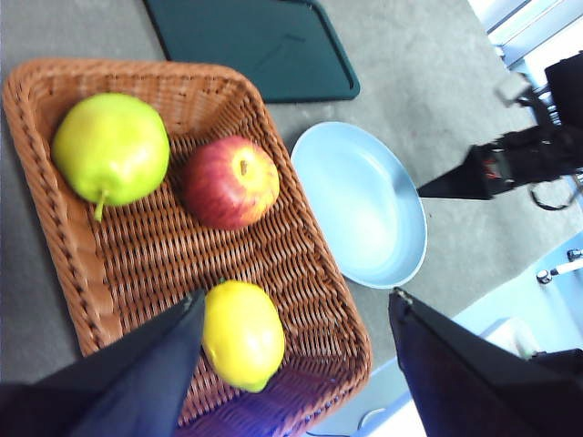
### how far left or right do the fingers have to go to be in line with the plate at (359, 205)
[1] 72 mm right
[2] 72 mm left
[1]

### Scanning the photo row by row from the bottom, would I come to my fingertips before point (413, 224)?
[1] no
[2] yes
[2]

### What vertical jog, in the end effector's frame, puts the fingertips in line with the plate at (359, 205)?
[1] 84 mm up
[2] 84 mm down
[2]

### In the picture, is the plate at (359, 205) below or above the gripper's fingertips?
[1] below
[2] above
[2]

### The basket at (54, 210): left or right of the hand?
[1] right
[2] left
[2]

